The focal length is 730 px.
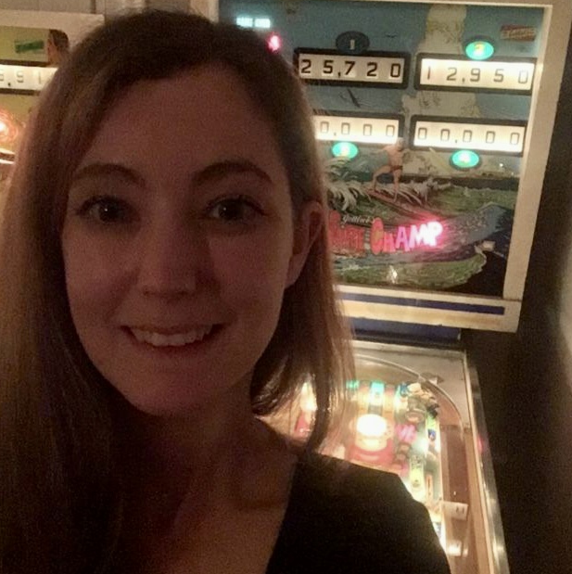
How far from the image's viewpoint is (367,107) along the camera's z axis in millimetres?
1170

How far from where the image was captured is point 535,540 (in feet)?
5.03

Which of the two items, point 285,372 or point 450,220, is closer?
point 285,372

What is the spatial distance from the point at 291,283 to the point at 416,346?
663 millimetres

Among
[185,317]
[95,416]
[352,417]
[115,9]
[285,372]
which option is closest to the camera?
[185,317]

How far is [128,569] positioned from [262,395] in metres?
0.24

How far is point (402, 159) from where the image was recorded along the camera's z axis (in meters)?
1.19

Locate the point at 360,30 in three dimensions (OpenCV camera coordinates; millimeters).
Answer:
(115, -399, 1132)

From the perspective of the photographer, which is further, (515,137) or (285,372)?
(515,137)

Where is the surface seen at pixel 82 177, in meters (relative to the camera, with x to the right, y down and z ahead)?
(-0.16, -0.09, 0.59)

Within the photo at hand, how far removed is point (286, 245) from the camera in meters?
0.64

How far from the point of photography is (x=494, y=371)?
5.40 feet

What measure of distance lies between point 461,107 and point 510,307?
0.35m

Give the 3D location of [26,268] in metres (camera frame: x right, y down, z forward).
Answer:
(-0.23, -0.02, 0.66)

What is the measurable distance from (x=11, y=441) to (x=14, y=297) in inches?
5.5

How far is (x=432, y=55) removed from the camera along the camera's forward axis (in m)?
1.12

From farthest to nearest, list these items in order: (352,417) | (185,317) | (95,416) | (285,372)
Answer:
(352,417), (285,372), (95,416), (185,317)

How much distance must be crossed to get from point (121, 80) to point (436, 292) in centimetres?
78

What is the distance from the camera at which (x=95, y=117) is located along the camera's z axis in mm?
586

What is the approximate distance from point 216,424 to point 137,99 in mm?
298

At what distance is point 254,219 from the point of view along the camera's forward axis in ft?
1.99

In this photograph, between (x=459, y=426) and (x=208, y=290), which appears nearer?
(x=208, y=290)

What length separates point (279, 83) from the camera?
2.18 feet
